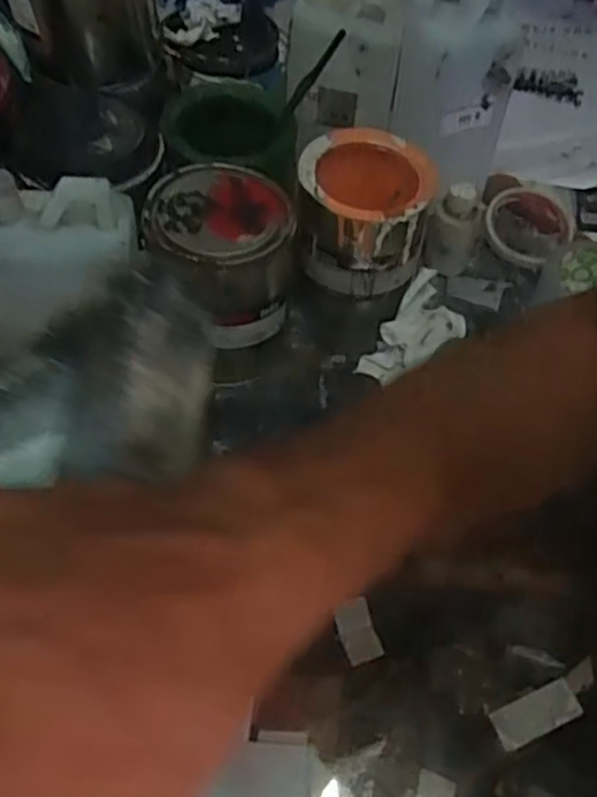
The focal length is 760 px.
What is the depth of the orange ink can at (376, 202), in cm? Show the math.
Edges: (368, 128), (368, 299)
Real size ~ 14.5 cm
Apparent size = 299 - 128 = 171 px
Distance = focal length * real size / apparent size = 760 * 14.5 / 171 = 64.4 cm
